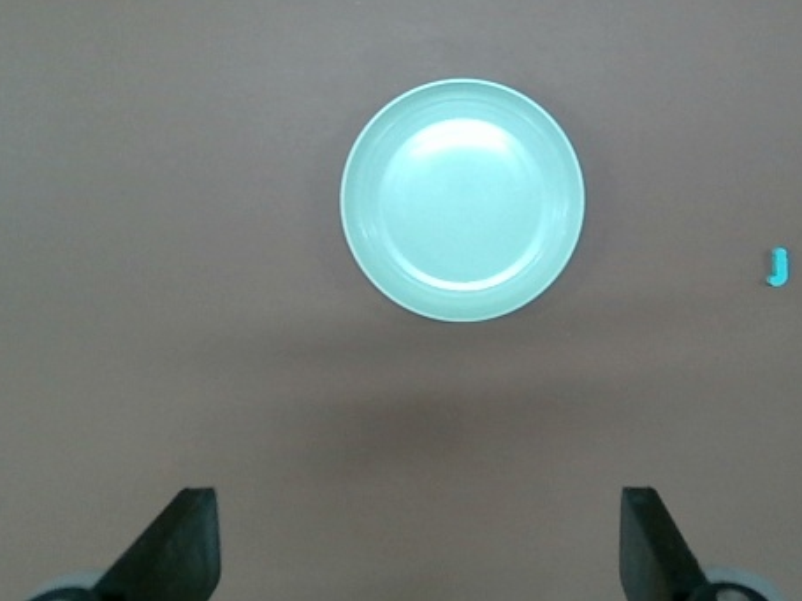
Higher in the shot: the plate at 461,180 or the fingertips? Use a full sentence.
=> The plate at 461,180 is higher in the shot.
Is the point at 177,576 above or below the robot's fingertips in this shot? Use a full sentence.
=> The point at 177,576 appears below the robot's fingertips in the shot.
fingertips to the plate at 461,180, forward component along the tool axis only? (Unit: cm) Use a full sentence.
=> Along where the gripper points, the separation between its tips and the plate at 461,180 is 41.7 cm.
